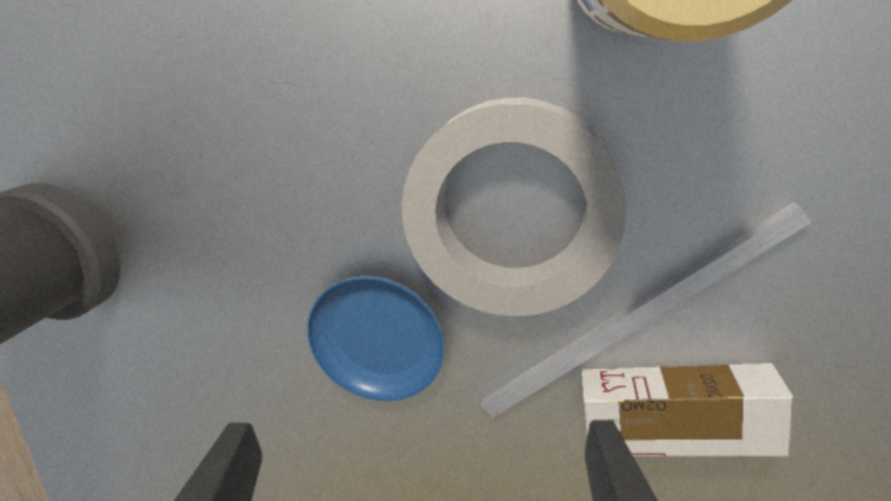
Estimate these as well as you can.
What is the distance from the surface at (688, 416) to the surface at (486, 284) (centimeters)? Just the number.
12.7
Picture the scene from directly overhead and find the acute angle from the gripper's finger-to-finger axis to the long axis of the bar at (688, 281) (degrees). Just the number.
41
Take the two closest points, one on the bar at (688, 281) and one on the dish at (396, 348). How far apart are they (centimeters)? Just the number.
3.5
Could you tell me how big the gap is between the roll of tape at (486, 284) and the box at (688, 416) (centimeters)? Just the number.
5.4
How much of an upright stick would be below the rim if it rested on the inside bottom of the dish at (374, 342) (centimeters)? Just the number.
1.1
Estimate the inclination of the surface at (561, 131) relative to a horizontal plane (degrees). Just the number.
0
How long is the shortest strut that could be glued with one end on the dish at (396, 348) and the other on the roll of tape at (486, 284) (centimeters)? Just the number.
1.9
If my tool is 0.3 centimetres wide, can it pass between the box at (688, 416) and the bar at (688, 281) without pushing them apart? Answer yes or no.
yes
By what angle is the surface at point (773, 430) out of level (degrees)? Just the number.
0
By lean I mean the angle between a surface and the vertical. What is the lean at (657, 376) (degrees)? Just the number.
0
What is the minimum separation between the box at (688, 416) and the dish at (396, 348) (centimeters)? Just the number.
8.1
